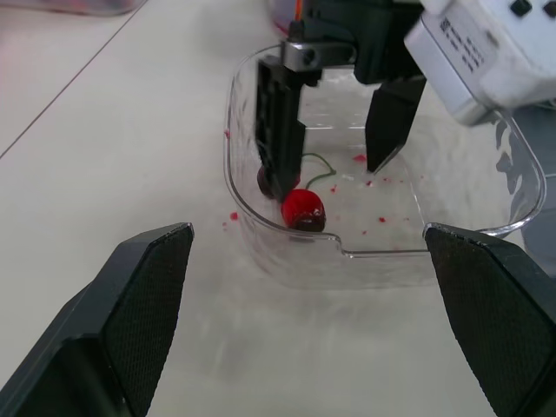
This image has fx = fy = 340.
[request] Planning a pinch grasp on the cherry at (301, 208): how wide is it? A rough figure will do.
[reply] 1 in
